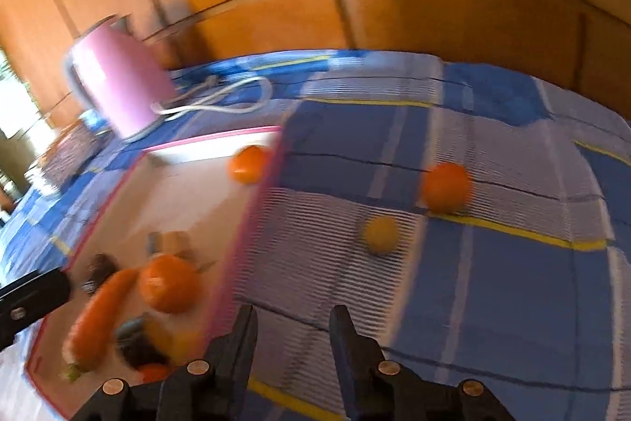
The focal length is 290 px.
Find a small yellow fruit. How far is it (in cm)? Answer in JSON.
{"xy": [380, 231], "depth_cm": 17.8}
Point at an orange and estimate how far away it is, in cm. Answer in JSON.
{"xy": [168, 280], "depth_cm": 17.5}
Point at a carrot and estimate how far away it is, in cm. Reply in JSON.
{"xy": [88, 339], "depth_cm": 16.8}
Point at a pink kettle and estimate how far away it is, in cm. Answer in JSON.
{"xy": [113, 73], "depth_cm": 36.0}
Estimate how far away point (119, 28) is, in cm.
31.9
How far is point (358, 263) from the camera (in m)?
0.186
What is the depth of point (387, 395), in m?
0.068
